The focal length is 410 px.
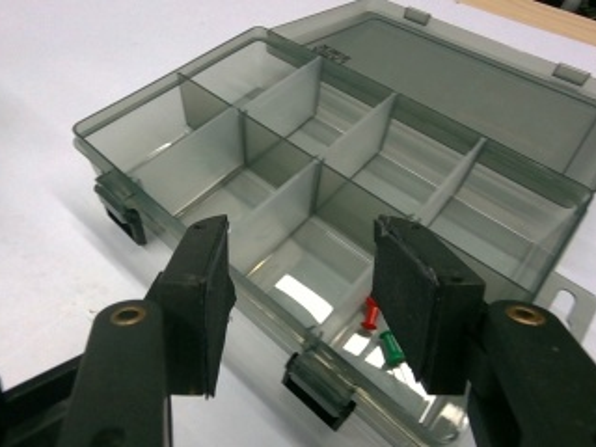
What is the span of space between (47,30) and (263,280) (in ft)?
0.908

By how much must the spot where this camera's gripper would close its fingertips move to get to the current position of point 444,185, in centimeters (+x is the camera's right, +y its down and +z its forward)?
(6.0, -2.2, 6.1)

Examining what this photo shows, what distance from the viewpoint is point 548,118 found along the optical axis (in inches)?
10.40

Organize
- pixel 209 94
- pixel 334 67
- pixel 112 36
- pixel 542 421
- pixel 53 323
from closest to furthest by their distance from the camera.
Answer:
pixel 542 421
pixel 53 323
pixel 209 94
pixel 334 67
pixel 112 36

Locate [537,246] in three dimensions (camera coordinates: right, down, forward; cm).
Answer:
(11.6, 1.1, 20.6)

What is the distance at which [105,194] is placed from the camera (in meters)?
0.174

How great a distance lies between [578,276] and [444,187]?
3.38 inches

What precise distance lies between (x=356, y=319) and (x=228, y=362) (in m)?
0.058

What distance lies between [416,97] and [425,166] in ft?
0.200

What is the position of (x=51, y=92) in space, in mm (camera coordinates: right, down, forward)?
(-165, -88, 258)

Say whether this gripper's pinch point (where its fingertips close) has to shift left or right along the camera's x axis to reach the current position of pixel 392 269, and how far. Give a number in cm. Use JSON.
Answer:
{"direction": "right", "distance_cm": 1.8}

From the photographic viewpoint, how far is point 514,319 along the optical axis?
6.6 centimetres

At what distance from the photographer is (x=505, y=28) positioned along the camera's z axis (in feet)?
1.114

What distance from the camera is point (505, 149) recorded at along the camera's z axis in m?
0.187

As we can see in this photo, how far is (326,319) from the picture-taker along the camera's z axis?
0.134m

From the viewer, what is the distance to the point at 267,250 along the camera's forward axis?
0.191 meters

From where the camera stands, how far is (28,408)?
5.8 centimetres

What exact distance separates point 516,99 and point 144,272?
0.254 m

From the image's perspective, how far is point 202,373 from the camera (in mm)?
74

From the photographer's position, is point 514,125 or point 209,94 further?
point 514,125

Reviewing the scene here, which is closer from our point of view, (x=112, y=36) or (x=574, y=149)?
(x=574, y=149)

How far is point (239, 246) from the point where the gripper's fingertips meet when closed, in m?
0.056

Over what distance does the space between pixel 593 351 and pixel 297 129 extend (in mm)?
181

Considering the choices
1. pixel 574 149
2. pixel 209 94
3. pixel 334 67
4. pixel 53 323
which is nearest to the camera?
pixel 53 323

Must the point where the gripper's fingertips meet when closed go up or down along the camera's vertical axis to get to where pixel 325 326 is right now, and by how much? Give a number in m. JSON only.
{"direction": "down", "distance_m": 0.029}

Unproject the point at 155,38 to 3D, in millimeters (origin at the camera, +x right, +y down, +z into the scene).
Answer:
(-110, -142, 302)
